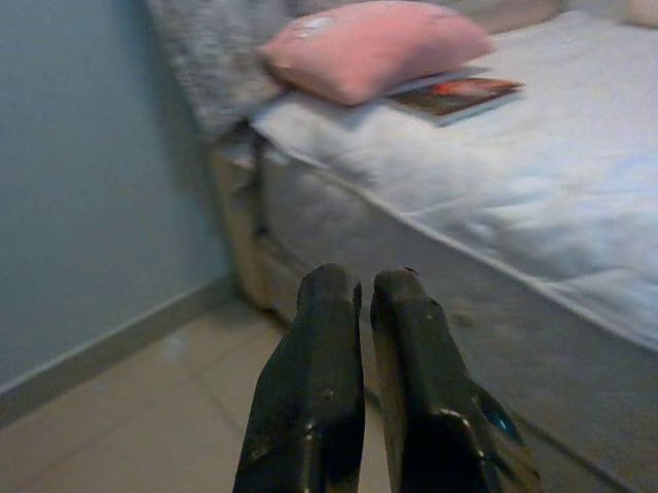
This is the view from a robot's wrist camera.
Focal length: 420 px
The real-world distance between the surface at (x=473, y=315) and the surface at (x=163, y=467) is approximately 683 mm.
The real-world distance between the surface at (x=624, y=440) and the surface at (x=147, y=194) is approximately 925 mm.
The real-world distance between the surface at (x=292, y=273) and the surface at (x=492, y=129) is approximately 506 mm.
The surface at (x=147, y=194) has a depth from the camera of 925 mm.
